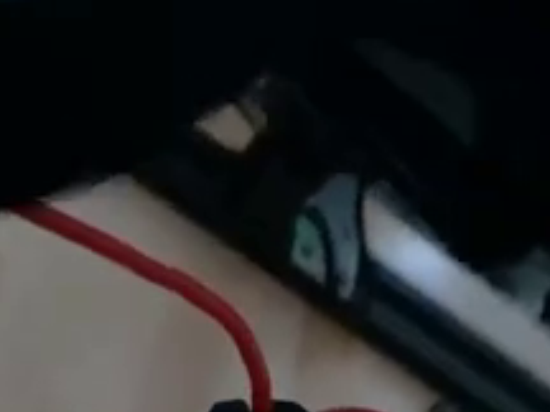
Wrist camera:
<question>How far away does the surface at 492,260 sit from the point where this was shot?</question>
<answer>12.6 centimetres.</answer>
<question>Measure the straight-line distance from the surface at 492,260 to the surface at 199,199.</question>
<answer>41.1 centimetres.</answer>
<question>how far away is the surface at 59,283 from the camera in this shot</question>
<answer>41.5 centimetres.</answer>
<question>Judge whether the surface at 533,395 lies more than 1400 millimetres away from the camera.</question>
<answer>No.</answer>
